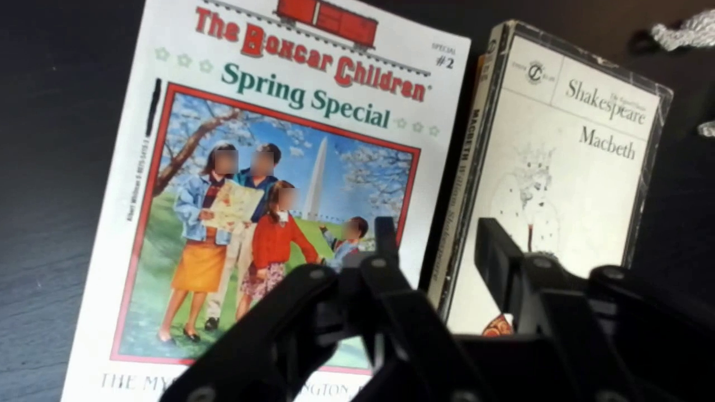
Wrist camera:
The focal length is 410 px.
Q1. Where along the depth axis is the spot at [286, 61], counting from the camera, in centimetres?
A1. Roughly 17.4 cm.

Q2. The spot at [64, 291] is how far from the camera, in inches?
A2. Roughly 6.2 in.

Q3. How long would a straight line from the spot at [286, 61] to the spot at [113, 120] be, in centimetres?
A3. Roughly 7.2 cm.

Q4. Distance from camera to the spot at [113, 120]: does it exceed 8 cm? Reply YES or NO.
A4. YES.

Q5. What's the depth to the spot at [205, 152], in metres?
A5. Roughly 0.167 m.

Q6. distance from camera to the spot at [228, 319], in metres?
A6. Roughly 0.170 m.

